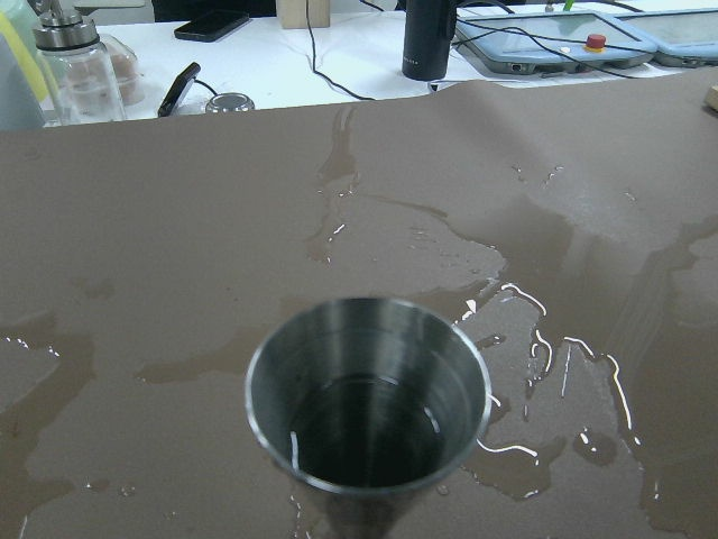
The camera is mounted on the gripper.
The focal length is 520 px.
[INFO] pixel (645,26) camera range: 97.3 cm
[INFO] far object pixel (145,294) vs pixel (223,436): Pixel (145,294)
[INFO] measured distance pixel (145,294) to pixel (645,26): 106.1 cm
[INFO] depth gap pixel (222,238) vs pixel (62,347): 6.9 cm
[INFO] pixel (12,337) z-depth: 25.9 cm
